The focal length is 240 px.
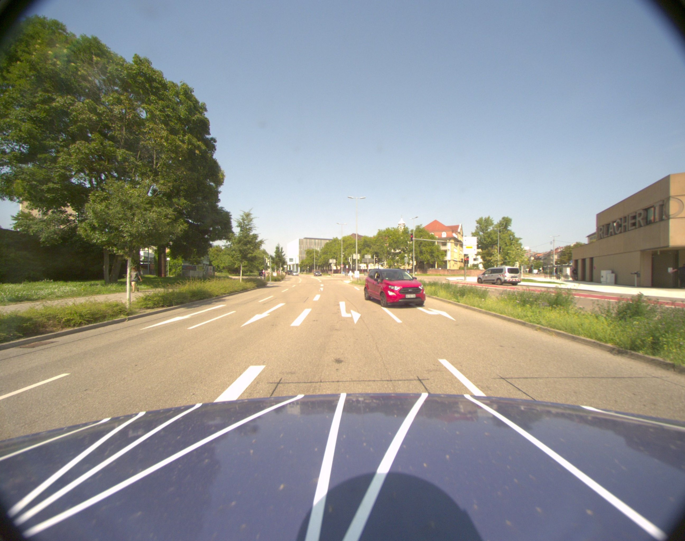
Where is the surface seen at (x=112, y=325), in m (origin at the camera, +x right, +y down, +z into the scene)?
(-7.46, 1.70, 7.75)

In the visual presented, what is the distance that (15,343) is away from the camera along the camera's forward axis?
18.7 ft

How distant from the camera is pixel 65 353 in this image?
5435mm

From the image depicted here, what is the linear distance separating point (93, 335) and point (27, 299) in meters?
8.40

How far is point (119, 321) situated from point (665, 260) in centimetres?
3262

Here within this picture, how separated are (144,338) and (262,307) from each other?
5.30m

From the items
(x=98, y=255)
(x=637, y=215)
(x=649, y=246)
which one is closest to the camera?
(x=649, y=246)

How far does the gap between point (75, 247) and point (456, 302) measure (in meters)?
32.8

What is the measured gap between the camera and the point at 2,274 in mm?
18141

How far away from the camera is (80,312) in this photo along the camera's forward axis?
728 centimetres

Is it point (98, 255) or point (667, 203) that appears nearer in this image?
point (667, 203)

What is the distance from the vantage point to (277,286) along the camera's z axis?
85.2 ft

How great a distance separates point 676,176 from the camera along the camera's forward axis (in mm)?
15473

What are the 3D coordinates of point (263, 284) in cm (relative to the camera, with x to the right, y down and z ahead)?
(-830, 114, 2493)

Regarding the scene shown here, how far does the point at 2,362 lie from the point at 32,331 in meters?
1.46

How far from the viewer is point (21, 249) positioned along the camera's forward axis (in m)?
21.3

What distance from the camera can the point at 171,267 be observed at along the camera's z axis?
50.4 metres

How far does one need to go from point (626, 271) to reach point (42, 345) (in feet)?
114

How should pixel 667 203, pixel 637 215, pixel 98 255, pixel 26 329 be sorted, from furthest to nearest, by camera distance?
pixel 98 255 → pixel 637 215 → pixel 667 203 → pixel 26 329

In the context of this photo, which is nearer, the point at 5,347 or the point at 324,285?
the point at 5,347

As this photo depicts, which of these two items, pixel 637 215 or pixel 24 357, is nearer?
pixel 24 357

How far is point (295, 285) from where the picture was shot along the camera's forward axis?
26631mm

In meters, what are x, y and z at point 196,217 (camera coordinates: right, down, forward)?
(-13.22, -5.00, 21.63)
